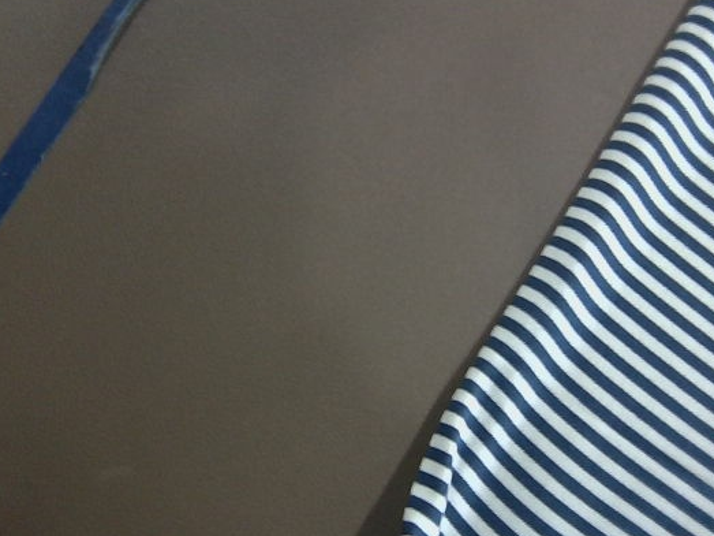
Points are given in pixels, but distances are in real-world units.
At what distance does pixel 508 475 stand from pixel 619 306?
2.23 inches

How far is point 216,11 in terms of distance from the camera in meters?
0.183

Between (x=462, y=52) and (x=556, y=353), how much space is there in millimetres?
88

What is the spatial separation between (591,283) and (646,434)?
0.044 metres

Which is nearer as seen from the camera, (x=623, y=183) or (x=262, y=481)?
(x=262, y=481)

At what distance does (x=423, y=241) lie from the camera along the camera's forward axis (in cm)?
17.2

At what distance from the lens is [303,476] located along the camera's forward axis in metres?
0.159

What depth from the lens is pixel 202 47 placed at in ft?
0.594

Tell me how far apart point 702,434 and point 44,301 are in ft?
0.602

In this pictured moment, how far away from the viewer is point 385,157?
17.6cm

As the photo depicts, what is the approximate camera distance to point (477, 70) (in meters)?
0.181

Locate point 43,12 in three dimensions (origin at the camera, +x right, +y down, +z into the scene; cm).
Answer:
(-8.9, -7.2, 18.3)

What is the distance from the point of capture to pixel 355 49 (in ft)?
0.596

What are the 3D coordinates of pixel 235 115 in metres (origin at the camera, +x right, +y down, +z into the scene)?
(-0.034, -0.042, 0.177)

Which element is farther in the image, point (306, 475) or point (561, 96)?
point (561, 96)

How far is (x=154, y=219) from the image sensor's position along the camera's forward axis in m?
0.172

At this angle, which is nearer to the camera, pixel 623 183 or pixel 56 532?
pixel 56 532

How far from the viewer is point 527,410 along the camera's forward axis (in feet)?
0.569

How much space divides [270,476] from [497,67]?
12.7 centimetres

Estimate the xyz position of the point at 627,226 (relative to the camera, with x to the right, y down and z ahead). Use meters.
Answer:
(0.076, -0.012, 0.179)

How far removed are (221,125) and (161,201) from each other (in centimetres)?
2.7
